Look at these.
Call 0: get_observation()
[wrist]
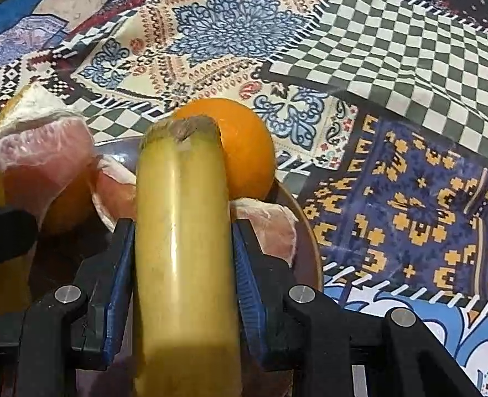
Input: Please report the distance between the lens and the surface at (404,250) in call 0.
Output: Its depth is about 6.4 inches.
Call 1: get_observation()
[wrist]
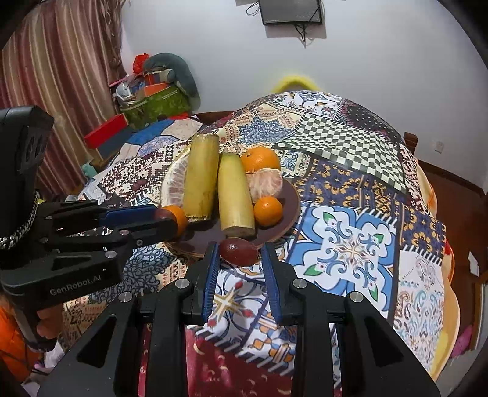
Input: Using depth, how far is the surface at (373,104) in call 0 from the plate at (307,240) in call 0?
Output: They're about 4.5 inches apart.
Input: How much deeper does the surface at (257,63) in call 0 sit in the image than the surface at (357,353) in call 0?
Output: Looks like 6.5 inches.
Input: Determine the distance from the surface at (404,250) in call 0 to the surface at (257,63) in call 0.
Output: ~6.4 inches
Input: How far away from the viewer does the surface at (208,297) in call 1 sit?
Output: Somewhere near 2.9 inches.
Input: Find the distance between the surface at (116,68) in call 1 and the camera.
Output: 50.2 inches from the camera.
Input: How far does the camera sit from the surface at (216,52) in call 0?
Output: I'd say 10.6 inches.
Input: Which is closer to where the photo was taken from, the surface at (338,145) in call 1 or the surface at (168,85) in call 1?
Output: Pretty sure it's the surface at (338,145) in call 1.
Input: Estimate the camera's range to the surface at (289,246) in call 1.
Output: 7.5 inches from the camera.
